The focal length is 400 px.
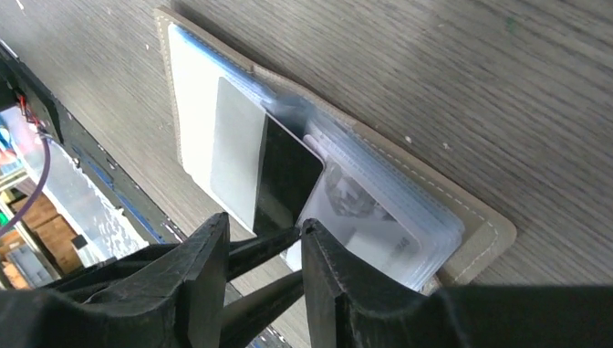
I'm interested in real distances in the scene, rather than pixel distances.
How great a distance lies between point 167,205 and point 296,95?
0.712 feet

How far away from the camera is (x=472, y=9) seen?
0.304 feet

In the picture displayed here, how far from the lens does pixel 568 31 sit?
0.275 feet

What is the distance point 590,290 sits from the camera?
37 mm

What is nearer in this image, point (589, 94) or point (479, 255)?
point (589, 94)

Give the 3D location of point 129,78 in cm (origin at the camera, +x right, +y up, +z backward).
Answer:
(-11.0, 6.0, -23.6)

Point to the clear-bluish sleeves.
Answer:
(387, 217)

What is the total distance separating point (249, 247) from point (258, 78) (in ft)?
0.216

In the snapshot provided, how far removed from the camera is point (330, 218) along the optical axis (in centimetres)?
14.9

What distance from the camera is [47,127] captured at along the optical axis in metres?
0.424

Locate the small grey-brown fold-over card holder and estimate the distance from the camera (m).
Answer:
(483, 227), 0.119 m

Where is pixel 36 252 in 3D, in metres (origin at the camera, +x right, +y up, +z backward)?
(-2.349, -0.684, -3.216)

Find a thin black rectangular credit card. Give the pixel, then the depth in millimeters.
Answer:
(288, 176), 153 millimeters

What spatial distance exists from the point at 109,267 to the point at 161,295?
0.350 feet

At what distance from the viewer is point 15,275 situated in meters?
3.175

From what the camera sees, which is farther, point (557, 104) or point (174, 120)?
point (174, 120)

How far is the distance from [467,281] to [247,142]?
0.310 feet

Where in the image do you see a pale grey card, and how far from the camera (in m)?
[236,148], 0.169 m

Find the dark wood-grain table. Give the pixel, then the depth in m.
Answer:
[528,62], 0.091 m

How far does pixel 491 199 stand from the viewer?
0.383 feet

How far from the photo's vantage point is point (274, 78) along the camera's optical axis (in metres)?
0.140

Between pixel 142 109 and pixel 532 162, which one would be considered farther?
pixel 142 109
